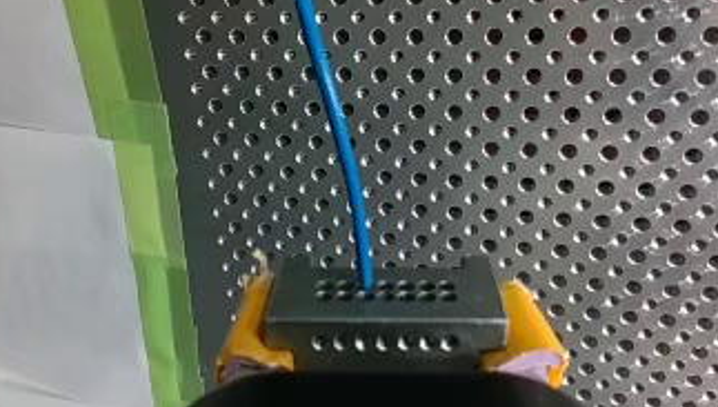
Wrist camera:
Operator: For the spot at (98, 185) and the spot at (614, 90), how much farther from the camera is the first (metres)?
Robot: About 0.113 m
Operator: What's the camera's distance to the spot at (16, 21) (metres)?
Robot: About 0.407 m
Operator: Tell me the distance between the spot at (563, 216) and the spot at (16, 21). Measure in metres.
Robot: About 0.341 m
Operator: Estimate how far from the lens the spot at (505, 205) is. Measure in metres.
Robot: About 0.375 m
Operator: quick q: the spot at (563, 216) under 0.84 m from the cam? Return a boolean.
Robot: True
Operator: What depth does the camera see the spot at (345, 110) at (metres)?
Robot: About 0.381 m
Operator: is the spot at (121, 70) closer than 0.8 m to the camera
Return a boolean.
Robot: True
